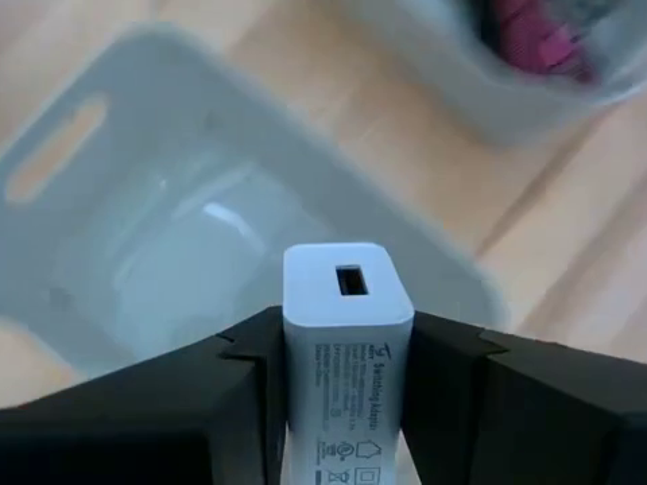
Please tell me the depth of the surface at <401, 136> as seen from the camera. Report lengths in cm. 28.4
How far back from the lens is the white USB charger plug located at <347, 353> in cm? 8.1
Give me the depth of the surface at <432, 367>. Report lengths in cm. 7.5
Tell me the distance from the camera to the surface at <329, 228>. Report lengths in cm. 26.8
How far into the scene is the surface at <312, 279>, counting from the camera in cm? 9.4
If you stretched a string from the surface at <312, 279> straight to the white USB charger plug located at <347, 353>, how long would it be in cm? 1.9
